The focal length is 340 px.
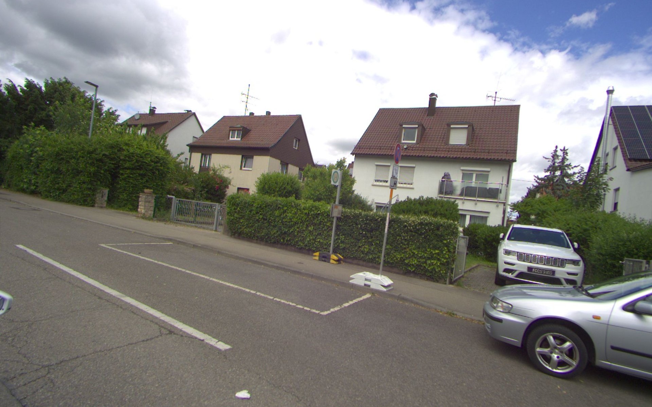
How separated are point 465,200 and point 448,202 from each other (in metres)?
3.71

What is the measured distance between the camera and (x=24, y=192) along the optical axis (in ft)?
66.9

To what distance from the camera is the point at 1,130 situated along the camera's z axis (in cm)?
2148

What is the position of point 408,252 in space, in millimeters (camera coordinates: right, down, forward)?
(2081, 987, 8628)

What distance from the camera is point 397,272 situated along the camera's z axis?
892cm

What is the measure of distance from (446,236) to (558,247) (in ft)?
10.9

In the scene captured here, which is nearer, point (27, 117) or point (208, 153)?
point (27, 117)

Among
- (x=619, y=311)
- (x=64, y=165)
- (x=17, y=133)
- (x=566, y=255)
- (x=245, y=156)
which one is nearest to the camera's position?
(x=619, y=311)

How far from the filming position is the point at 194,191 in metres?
25.5

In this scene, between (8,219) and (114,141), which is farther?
(114,141)

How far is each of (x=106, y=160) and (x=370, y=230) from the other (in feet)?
48.5

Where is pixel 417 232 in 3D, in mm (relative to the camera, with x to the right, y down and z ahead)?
(2300, 485, 8562)

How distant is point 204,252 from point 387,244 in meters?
4.92

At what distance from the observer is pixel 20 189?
2053cm

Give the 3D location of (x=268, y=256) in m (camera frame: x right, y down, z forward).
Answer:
(-1.61, 1.15, 9.19)

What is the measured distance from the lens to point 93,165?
1664 cm

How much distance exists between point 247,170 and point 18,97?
16.0 metres

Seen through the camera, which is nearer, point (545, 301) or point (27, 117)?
point (545, 301)

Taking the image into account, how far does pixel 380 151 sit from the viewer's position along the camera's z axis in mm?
24797

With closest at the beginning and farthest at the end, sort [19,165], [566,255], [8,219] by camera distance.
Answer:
[566,255], [8,219], [19,165]

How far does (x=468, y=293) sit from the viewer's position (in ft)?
24.9

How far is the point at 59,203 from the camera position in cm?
1720

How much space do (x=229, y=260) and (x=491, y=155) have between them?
1887 centimetres
